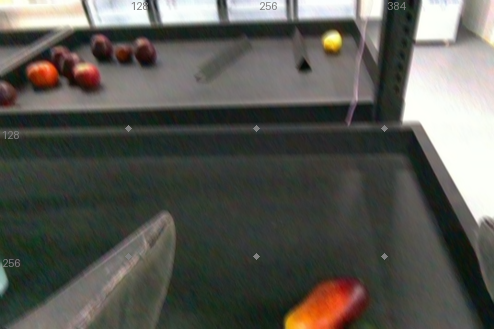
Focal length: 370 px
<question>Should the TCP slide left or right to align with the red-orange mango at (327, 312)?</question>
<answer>right</answer>
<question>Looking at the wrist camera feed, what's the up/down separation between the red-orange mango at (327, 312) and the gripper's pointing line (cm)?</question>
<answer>down by 34.6</answer>
